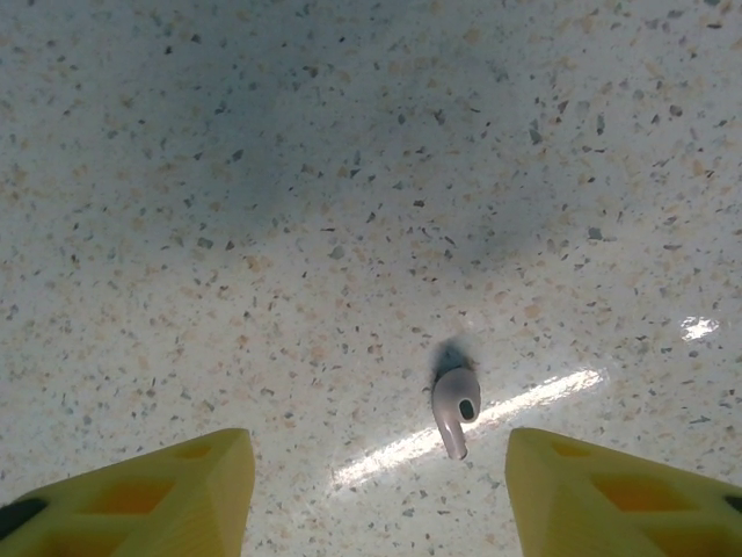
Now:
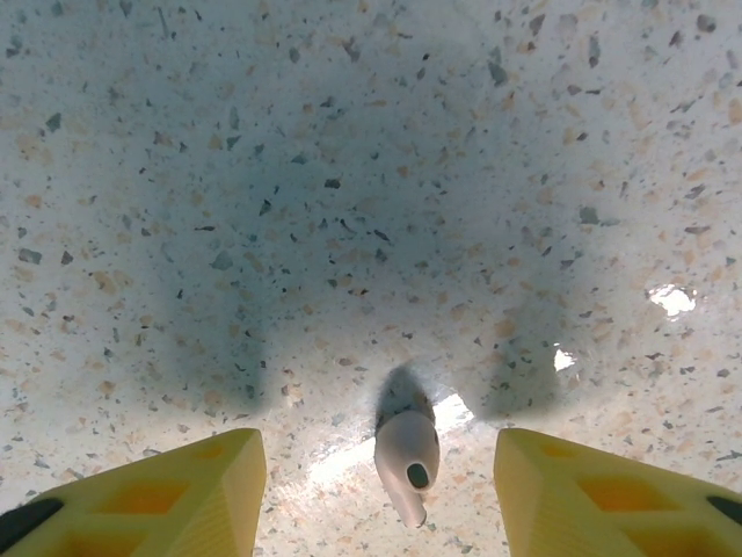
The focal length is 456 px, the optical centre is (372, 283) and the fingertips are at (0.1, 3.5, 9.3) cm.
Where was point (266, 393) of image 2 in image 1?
[356, 351]
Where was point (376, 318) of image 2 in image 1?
[441, 299]
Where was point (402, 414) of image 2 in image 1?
[454, 370]
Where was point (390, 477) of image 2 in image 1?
[443, 415]
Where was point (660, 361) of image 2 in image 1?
[646, 342]
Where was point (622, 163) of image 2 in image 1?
[618, 198]
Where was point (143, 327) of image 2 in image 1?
[274, 297]
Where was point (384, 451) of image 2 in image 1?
[440, 395]
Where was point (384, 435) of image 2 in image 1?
[440, 385]
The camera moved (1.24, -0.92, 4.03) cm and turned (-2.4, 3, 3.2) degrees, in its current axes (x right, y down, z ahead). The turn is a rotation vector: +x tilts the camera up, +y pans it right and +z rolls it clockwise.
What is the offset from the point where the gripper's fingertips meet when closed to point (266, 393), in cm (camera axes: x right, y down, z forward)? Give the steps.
In image 1: (356, 351)
Lens distortion: small
Without the rotation = (356, 351) rotated by (2.4, -3, -3.2) degrees = (335, 333)
Parallax in x = 335 - 266 = 69 px
Pixels from centre = 335 - 372 = -37 px
Depth = (focal length · move right - pixels from centre · move ahead) / parallax = (456 · 1.24 - (-37) · 4.03) / 69 = (565.44 - (-149.11)) / 69 = 714.55 / 69 = 10.4 cm
Right of the camera = (x - centre x) · depth / focal length = (266 - 372) · 10.4 / 456 = -2.4 cm
Down from the camera = (y - centre y) · depth / focal length = (393 - 283) · 10.4 / 456 = 2.5 cm
Offset = (right, down, depth) - fingertips = (-2.4, 2.5, 10.4) - (0.1, 3.5, 9.3) = (-2.5, -1.0, 1.1) cm
Between the fingers? maybe
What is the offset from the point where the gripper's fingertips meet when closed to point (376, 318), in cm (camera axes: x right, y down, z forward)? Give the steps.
In image 1: (441, 299)
Lens distortion: small
Without the rotation = (441, 299) rotated by (2.4, -3, -3.2) degrees = (417, 277)
Parallax in x = 417 - 376 = 41 px
Pixels from centre = 417 - 372 = 45 px
Depth = (focal length · move right - pixels from centre · move ahead) / parallax = (456 · 1.24 - 45 · 4.03) / 41 = (565.44 - 181.35) / 41 = 384.09 / 41 = 9.4 cm
Right of the camera = (x - centre x) · depth / focal length = (376 - 372) · 9.4 / 456 = 0.1 cm
Down from the camera = (y - centre y) · depth / focal length = (318 - 283) · 9.4 / 456 = 0.7 cm
Offset = (right, down, depth) - fingertips = (0.1, 0.7, 9.4) - (0.1, 3.5, 9.3) = (0.0, -2.8, 0.1) cm
Between the fingers? no
